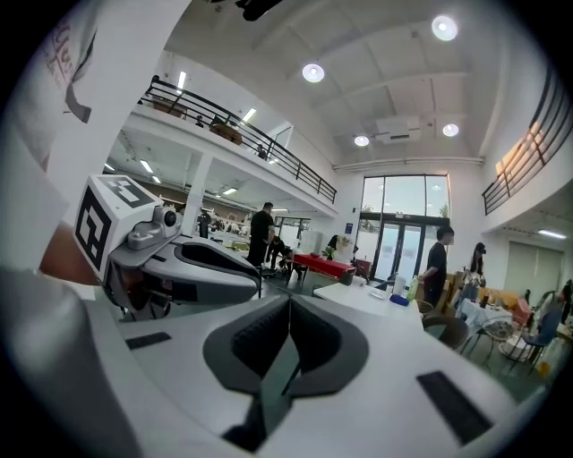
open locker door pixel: not in the image
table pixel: (358, 292)
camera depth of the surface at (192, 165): 347 centimetres
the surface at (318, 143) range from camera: 508 centimetres
